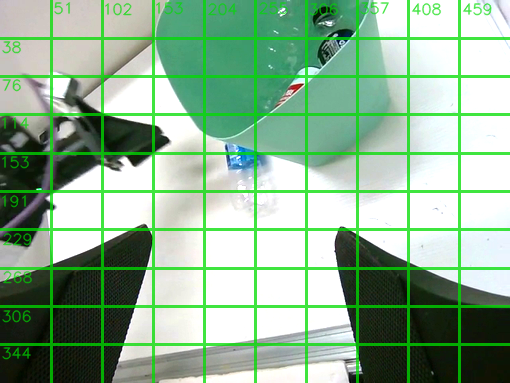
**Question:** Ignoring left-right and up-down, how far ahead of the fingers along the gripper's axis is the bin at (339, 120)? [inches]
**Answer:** approximately 8.8 inches

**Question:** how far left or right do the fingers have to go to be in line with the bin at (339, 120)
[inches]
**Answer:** 4.1 inches right

